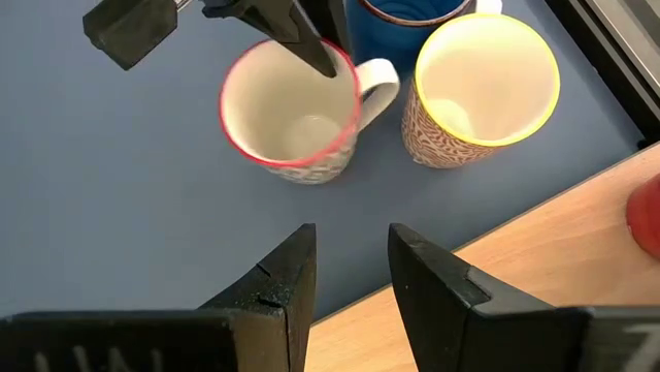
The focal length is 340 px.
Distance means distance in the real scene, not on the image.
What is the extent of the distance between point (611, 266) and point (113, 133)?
42.4 centimetres

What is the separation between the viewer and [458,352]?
0.06 meters

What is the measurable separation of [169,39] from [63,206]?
0.19 meters

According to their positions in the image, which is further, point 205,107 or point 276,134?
point 205,107

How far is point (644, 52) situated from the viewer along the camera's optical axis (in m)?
0.30

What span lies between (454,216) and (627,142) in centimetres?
17.4

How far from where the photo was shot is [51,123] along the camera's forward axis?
1.043 ft

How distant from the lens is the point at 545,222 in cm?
24.3

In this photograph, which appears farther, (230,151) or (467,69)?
(230,151)

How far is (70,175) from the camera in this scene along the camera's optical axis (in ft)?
1.01

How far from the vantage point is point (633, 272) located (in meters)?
0.23

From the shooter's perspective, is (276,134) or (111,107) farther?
(111,107)

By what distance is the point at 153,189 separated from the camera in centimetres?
30.2

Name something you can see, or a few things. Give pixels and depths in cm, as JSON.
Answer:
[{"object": "red-rimmed patterned mug", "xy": [292, 112], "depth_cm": 27.2}, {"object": "yellow-rimmed mug", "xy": [480, 88], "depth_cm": 25.8}]

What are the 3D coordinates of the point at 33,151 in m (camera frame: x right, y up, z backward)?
(-0.279, 0.034, -0.313)

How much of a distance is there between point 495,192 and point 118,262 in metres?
0.34

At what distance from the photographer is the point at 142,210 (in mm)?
299

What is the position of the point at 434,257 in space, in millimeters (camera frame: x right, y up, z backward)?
(24, -16, -78)
